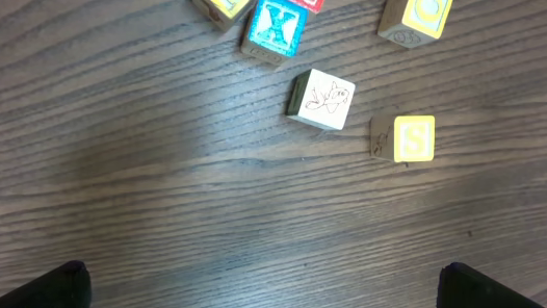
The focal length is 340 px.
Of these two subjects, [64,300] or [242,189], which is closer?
[64,300]

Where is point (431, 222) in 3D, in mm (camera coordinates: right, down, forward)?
(125, 54, 271)

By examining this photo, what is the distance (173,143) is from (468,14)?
240 mm

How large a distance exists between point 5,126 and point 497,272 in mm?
384

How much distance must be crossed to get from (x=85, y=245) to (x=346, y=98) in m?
0.19

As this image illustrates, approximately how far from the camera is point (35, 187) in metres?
0.20

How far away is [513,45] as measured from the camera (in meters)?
0.28

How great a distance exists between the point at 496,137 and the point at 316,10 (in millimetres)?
186

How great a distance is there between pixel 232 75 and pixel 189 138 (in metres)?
0.05

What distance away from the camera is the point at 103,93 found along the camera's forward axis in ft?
0.68

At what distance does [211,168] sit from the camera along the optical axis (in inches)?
8.94

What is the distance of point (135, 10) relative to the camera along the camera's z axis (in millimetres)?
208

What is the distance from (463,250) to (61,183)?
30.5cm

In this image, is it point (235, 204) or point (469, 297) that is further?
point (235, 204)

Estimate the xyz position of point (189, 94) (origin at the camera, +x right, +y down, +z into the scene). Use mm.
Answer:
(-55, -39, 220)

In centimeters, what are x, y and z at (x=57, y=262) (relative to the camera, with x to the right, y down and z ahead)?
(-13.9, 7.0, 20.9)

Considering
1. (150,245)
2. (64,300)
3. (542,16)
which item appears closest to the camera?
(64,300)

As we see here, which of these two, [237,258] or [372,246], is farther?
[372,246]

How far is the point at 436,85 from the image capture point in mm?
262

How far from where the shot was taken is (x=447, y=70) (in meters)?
0.26

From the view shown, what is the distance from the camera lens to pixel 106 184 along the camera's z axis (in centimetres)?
21.2

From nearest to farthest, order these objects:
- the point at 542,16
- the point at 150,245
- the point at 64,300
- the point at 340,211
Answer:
1. the point at 64,300
2. the point at 150,245
3. the point at 340,211
4. the point at 542,16

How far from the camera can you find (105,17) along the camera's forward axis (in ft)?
0.67
